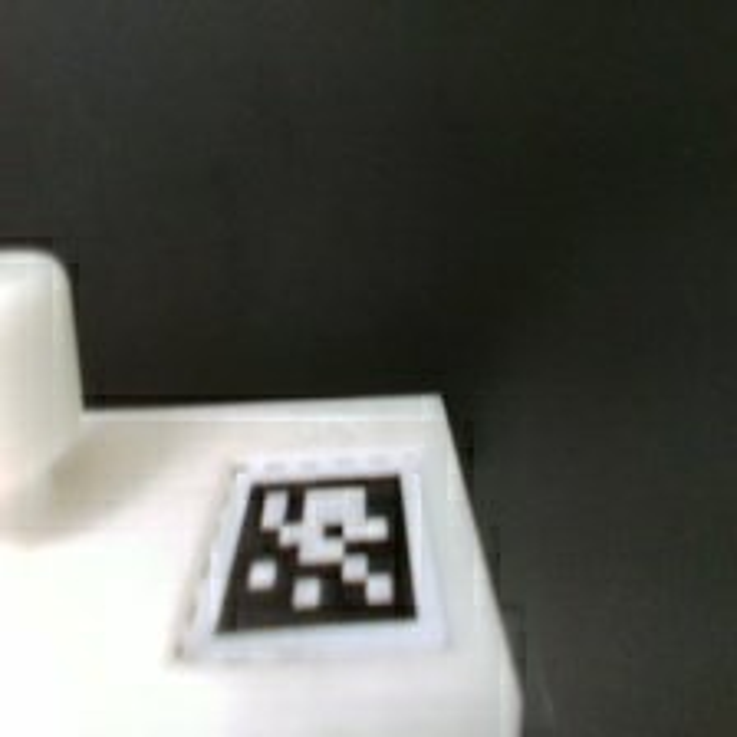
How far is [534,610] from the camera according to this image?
10.8cm

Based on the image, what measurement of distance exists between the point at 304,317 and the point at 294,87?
2.3 centimetres

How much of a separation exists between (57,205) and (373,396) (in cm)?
5.8

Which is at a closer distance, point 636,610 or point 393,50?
point 393,50

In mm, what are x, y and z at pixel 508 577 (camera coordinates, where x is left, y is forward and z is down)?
(-28, 106, 25)

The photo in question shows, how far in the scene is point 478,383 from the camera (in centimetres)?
9.9

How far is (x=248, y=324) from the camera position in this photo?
9.5cm

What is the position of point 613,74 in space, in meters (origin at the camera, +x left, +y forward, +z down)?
(-0.042, 0.091, -0.028)

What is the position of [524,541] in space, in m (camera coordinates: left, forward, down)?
(-0.031, 0.105, 0.020)

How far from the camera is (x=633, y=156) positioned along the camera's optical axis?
94mm

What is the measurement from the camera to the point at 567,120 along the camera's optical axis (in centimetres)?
9.2

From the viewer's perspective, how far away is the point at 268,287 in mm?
94

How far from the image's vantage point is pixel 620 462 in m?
0.104

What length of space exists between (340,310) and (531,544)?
4.7 cm

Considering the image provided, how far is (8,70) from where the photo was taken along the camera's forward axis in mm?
86

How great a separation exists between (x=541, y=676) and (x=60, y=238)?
0.344ft

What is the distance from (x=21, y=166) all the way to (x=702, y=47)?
0.389 feet

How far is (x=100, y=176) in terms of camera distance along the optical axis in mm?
90

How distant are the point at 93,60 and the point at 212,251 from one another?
2.5 centimetres
